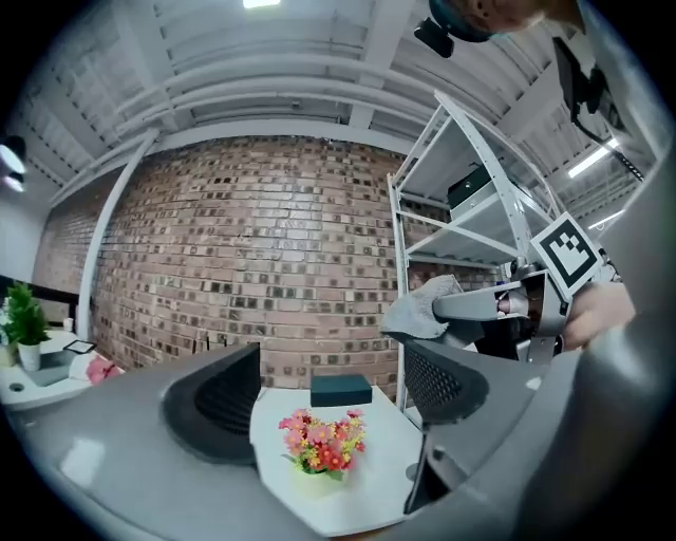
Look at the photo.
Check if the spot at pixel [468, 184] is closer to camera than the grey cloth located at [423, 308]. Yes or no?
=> No.
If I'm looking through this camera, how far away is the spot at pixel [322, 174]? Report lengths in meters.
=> About 0.928 m from the camera.
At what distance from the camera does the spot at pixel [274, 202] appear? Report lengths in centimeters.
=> About 83.0 cm.
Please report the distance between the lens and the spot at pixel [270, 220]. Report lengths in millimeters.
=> Somewhere near 801 mm.
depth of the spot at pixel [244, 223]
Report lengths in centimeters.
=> About 77.3 cm.
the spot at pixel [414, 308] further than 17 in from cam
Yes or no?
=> No.
